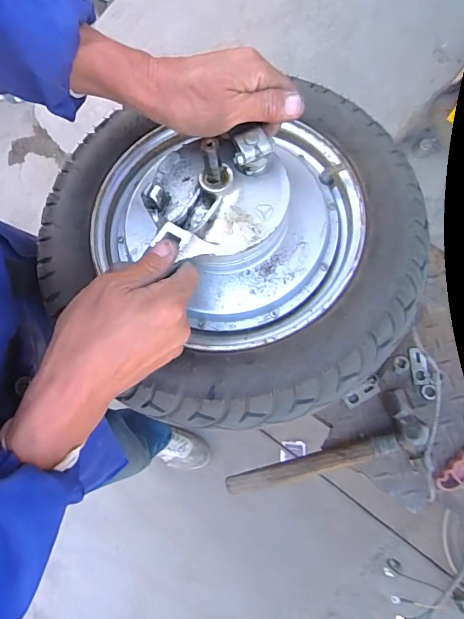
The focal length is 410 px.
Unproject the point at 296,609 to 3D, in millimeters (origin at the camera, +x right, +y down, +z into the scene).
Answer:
(207, 956, 1318)

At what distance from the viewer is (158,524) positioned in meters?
1.44

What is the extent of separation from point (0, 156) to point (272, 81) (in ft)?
5.79

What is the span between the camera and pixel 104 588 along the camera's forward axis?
1435mm

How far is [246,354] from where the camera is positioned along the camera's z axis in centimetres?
36.0

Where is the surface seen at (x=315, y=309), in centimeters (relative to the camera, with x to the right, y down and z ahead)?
(7.5, 0.0, 37.3)

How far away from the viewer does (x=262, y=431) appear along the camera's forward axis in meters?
1.36

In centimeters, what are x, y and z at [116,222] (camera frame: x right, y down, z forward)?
(-12.2, -9.2, 43.7)

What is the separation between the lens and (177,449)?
1.39m

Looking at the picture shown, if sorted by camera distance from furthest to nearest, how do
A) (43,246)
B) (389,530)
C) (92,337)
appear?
(389,530)
(43,246)
(92,337)

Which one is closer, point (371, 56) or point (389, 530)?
point (389, 530)

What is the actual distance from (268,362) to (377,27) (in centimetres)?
154.1

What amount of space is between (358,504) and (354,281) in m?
1.11

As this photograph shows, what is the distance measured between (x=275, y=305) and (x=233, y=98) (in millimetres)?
180

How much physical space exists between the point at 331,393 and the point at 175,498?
125.5cm

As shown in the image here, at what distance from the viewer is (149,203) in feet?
1.21

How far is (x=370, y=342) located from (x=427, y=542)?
118.9cm

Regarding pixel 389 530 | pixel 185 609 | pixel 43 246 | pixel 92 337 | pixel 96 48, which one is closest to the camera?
pixel 92 337

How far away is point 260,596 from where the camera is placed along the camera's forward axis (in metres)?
1.34

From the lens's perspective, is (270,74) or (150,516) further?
(150,516)

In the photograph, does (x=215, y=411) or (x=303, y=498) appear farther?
(x=303, y=498)

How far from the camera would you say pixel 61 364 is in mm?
272

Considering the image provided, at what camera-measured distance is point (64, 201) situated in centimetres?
43.1
